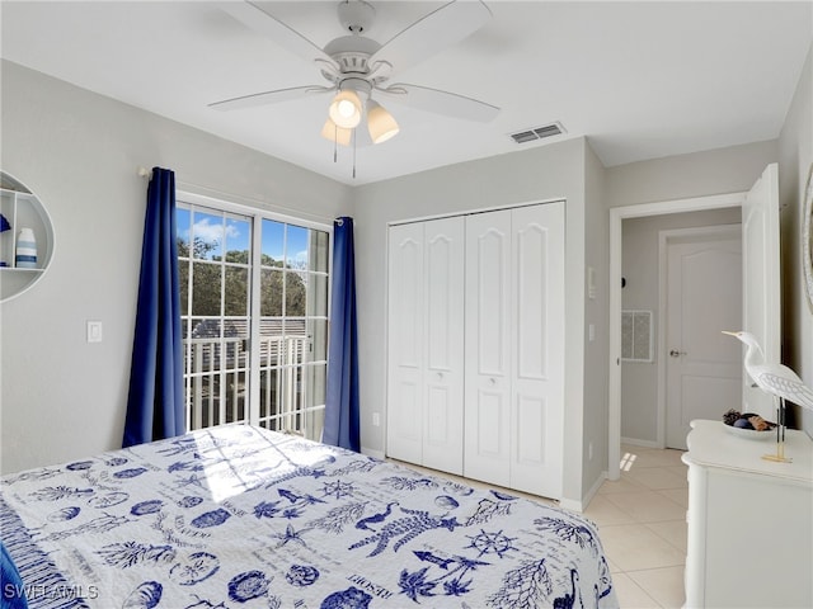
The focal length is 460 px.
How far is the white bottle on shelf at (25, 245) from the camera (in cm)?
223.0
